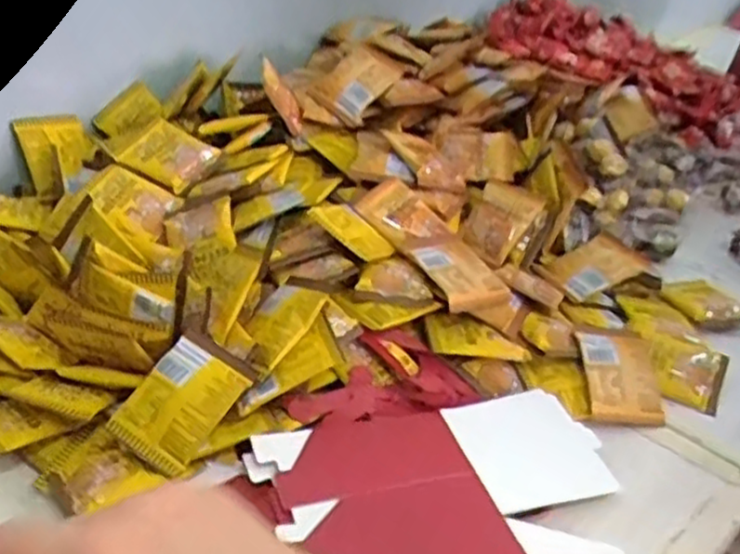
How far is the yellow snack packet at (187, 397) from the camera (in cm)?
52.5
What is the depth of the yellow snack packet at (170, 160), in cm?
72.2
